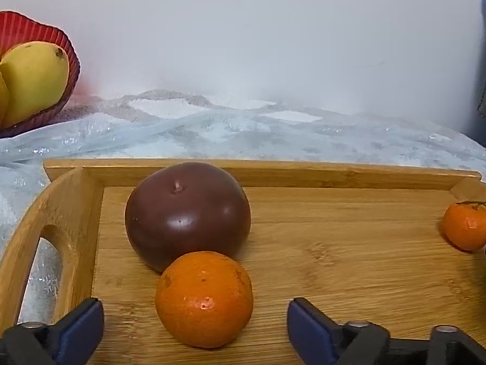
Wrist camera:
[request] Which half of the frame is the worse place to drop a tool that must not touch the part of the wooden tray @ (361, 255), left or right?
[reply] Right
[request] If this image loads line by line from the bottom up, which of the orange @ (203, 300) or the dark brown round fruit @ (187, 215) appears on screen first?
[reply] The orange
